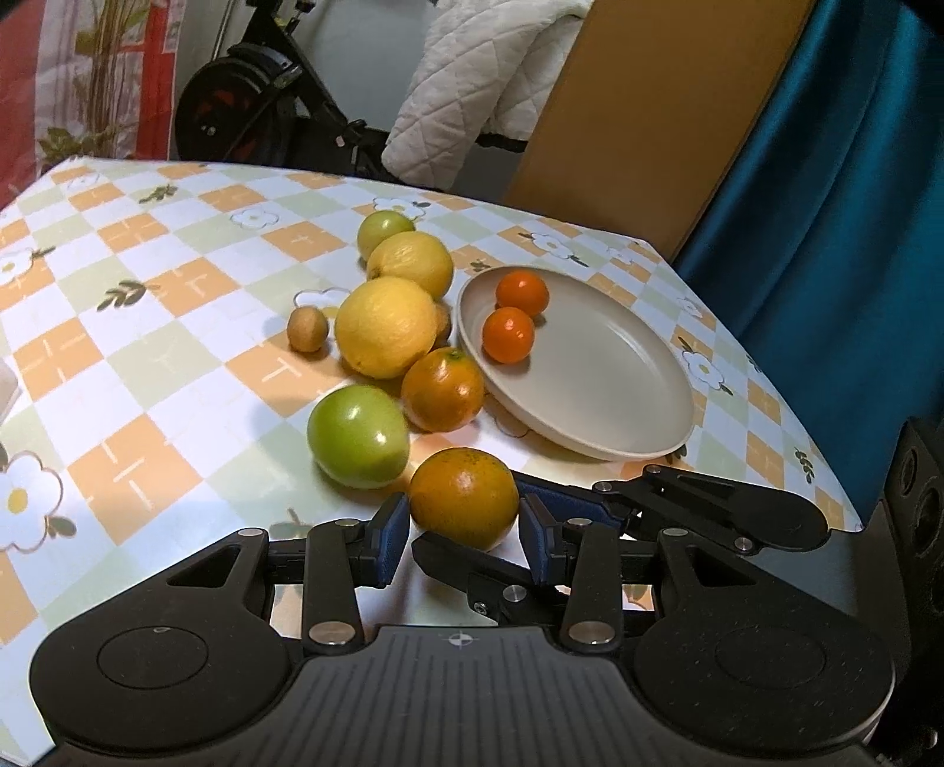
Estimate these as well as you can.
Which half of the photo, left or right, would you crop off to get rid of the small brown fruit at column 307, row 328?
left
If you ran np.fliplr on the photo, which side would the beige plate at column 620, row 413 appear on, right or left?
left
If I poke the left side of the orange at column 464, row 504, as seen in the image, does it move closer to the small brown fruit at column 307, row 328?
no
